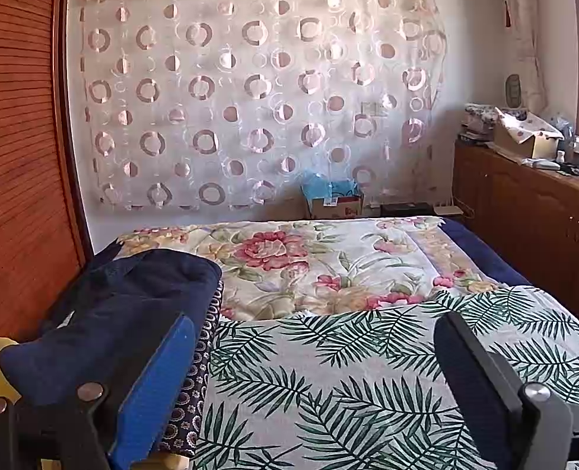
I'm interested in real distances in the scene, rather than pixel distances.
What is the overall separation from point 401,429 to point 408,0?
230.2cm

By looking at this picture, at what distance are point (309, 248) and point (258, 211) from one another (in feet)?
3.14

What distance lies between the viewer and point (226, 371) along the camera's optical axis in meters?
0.40

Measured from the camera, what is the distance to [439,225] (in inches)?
60.00

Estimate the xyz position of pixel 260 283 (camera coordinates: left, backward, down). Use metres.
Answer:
(0.089, -1.120, 0.149)

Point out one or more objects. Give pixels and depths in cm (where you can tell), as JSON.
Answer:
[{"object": "palm-leaf sheet", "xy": [352, 418], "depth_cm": 33.2}, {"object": "floral quilt", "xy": [322, 264], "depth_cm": 122.4}, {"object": "navy garment", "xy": [126, 311]}]

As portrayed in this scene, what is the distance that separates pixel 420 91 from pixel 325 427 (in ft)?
7.07

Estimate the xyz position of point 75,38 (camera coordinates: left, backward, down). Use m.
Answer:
(1.341, -1.737, -1.188)

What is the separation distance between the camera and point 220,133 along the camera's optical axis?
205.8 centimetres

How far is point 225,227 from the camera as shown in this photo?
1532mm

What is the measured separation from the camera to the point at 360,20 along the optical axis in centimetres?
187.0

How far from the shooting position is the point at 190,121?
79.44 inches

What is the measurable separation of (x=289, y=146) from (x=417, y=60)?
3.149 feet

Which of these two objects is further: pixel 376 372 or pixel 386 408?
pixel 376 372

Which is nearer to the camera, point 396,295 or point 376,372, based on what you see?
point 376,372

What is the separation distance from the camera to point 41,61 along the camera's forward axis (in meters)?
0.90

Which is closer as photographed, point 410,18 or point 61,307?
point 61,307

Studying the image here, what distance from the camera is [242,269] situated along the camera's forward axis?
1.21 meters
